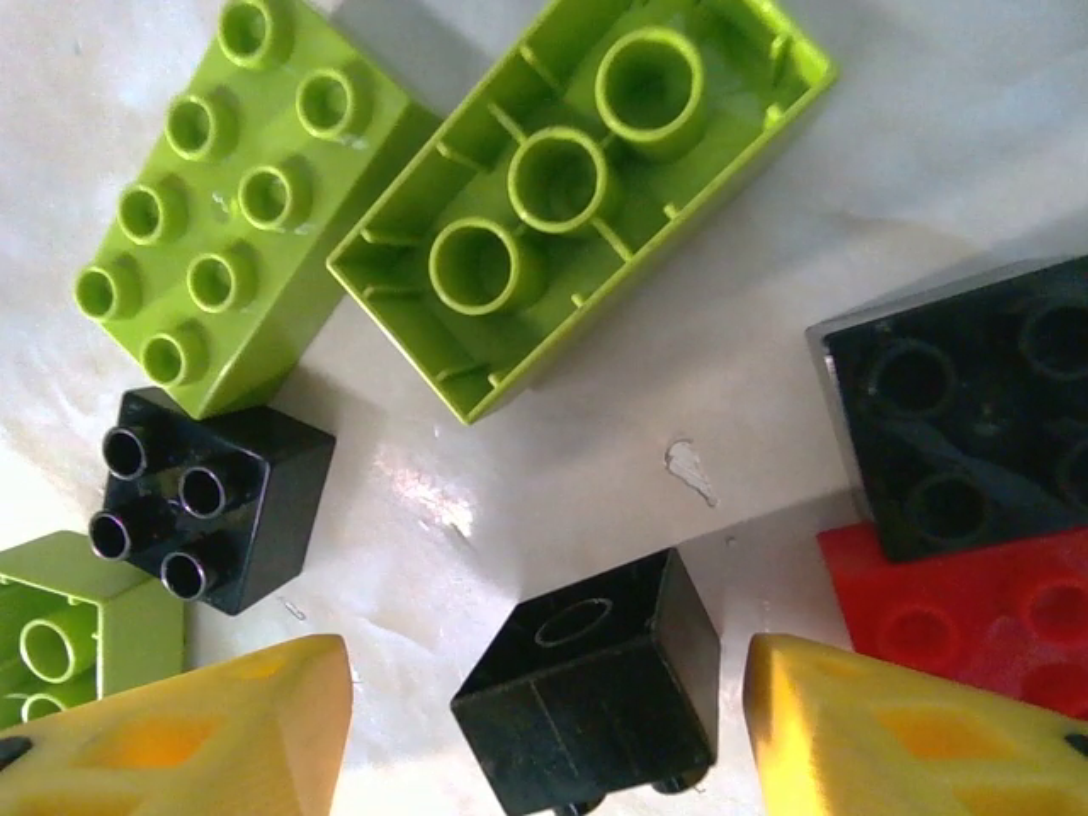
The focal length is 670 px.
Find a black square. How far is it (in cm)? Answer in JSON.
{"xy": [961, 383], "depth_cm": 8.0}
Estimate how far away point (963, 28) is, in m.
0.091
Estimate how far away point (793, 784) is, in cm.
7.9
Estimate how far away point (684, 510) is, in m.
0.112
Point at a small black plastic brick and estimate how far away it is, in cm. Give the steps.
Location: (209, 505)
Edges: (111, 474), (311, 527)
Size in pixels = sqrt((311 - 111)^2 + (527 - 474)^2) = 207 px
True size: about 3.5 cm
Distance from the camera = focal length * true size / size in pixels = 670 * 3.5 / 207 = 11.3 cm
